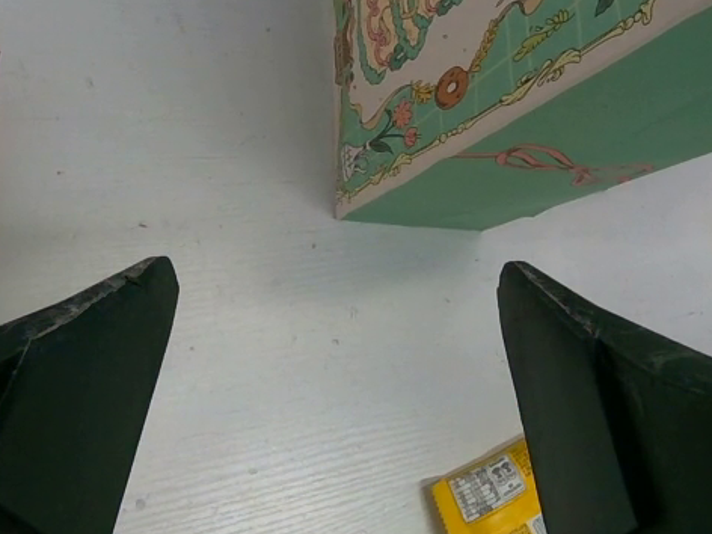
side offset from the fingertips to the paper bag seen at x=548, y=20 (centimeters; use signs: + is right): 7.4
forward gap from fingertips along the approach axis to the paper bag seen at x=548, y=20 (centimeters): 10.6
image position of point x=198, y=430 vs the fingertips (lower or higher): lower
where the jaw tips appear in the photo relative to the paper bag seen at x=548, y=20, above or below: below
